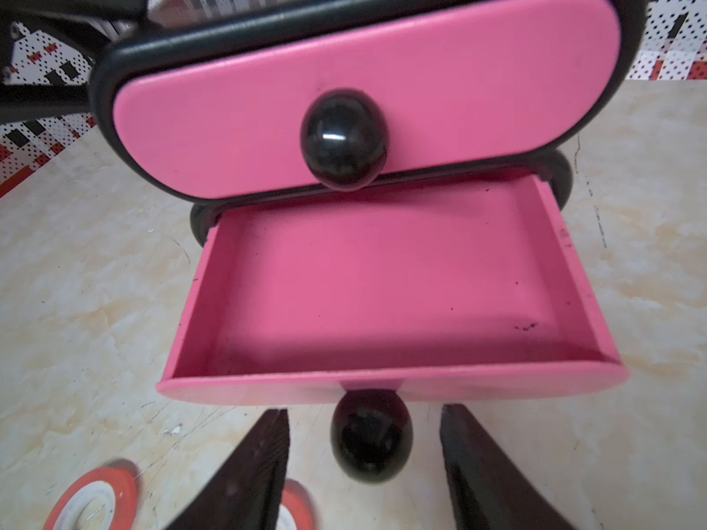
Question: What left-right and up-down translation of the end effector aligns it with the round black knob seen at <345, 131>, leaving depth alone?
Answer: 0.006m to the left, 0.080m up

Question: What is the distance between the camera and the round black knob seen at <345, 131>?
Answer: 0.095m

